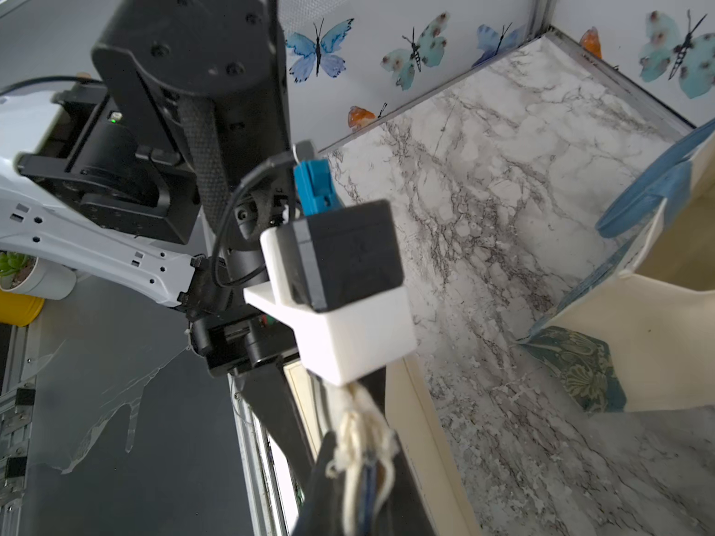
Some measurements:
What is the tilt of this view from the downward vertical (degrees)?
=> about 28°
